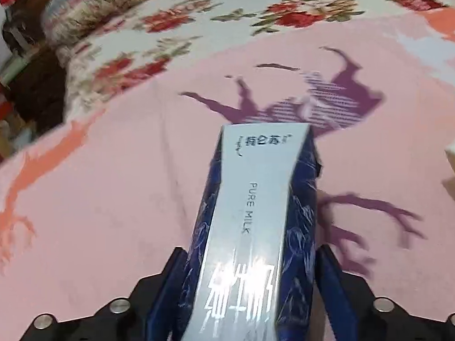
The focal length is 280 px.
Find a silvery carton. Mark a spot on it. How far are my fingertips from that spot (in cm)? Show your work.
Where the fingertips would meet: pixel (252, 259), depth ≈ 13.1 cm
Silvery carton: pixel (246, 297), depth ≈ 8.1 cm
Ahead = object depth − fingertip depth = 8.1 − 13.1 = -5.0 cm
Right of the fingertips ≈ -0.2 cm
Down from the fingertips ≈ -0.1 cm
Total distance = √(ahead² + right² + down²) = √((-5.0)² + (-0.2)² + (-0.1)²) = 5.0 cm
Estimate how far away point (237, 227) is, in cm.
9.8
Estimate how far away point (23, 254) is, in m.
0.181
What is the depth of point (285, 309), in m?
0.077
